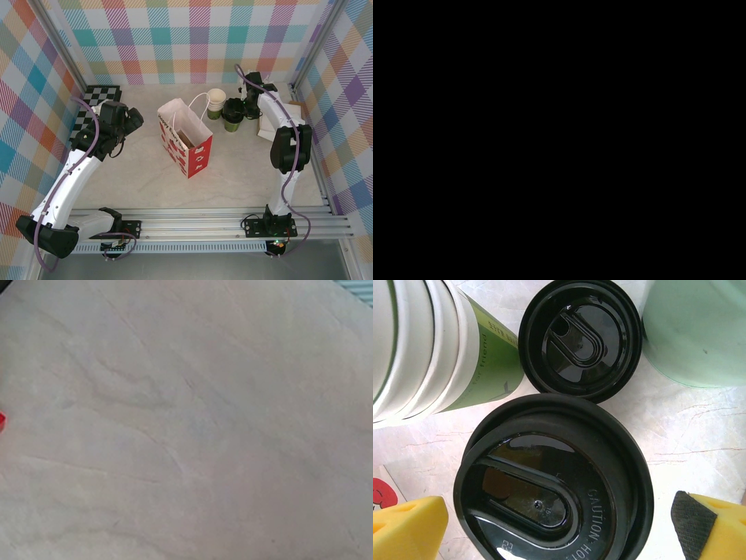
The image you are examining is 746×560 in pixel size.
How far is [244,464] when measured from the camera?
0.445 m

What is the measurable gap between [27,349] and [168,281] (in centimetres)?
14.8

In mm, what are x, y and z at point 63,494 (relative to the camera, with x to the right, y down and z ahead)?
(-87, 53, 376)

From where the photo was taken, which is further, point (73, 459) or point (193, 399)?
point (193, 399)

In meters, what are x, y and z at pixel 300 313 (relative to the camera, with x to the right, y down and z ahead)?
(0.111, -0.102, 0.542)

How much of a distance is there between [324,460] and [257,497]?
0.269 feet

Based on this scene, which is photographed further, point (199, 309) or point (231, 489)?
point (199, 309)

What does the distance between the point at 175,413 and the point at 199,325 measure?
3.66 inches

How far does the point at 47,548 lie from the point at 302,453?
0.235 meters

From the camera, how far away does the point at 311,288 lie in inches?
22.13

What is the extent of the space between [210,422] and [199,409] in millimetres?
14

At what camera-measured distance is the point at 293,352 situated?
1.699 feet

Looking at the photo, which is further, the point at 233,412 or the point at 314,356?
the point at 314,356

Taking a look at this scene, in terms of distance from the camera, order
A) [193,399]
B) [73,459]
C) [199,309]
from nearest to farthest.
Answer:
[73,459] < [193,399] < [199,309]

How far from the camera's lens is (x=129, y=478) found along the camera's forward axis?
0.401 meters

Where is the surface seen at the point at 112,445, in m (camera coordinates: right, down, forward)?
(-0.055, 0.020, 0.407)

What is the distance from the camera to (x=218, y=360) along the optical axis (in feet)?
1.573

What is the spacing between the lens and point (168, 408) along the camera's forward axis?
0.439 meters

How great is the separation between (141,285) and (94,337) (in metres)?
0.072

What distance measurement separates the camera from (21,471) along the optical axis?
37.2 cm

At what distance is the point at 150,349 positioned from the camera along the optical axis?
45.7 cm

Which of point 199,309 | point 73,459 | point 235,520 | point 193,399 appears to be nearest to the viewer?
point 73,459

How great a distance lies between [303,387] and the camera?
0.505 meters
